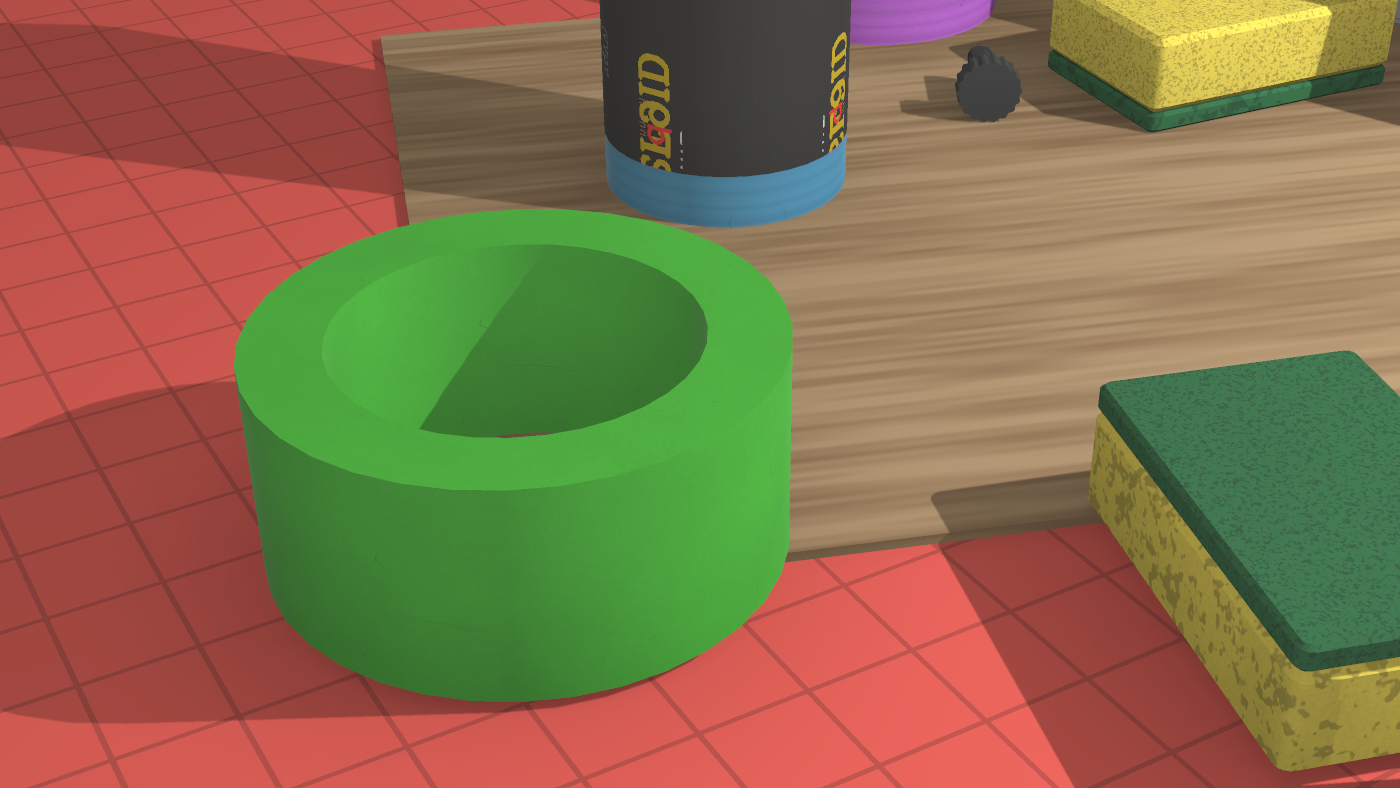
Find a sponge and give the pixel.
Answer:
[1217, 53]

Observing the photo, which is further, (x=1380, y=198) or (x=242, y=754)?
(x=1380, y=198)

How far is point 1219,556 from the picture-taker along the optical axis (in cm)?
36.2

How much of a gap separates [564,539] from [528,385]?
9.6cm

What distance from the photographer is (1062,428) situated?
449mm

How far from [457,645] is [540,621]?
0.017m

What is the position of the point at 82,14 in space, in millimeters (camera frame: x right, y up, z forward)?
(-212, 131, 681)

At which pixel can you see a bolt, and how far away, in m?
(987, 85), 0.586 m

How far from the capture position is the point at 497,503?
0.347 m

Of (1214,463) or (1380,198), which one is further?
(1380,198)

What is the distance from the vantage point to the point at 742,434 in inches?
14.40

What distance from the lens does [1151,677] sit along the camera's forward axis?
379mm

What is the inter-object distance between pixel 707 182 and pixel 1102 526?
16.1cm

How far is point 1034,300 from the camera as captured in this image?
19.66 inches

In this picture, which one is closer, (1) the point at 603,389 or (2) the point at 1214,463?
(2) the point at 1214,463

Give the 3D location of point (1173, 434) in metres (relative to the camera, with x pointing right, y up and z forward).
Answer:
(0.094, -0.008, 0.392)

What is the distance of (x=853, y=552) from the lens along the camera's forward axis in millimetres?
413

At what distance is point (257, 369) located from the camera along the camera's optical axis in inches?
14.99

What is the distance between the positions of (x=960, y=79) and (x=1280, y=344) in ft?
0.487
